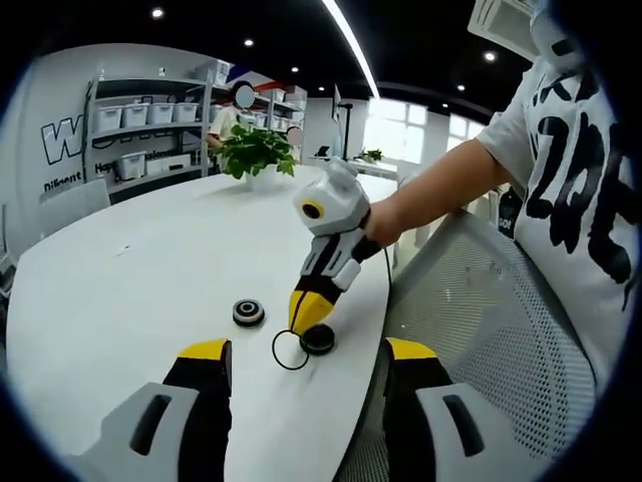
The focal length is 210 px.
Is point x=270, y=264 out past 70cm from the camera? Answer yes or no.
no
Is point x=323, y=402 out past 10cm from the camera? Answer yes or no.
yes
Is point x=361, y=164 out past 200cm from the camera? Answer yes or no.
yes
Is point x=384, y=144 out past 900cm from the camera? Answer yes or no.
no
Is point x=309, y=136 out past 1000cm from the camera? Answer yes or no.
no
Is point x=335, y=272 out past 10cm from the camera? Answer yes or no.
yes
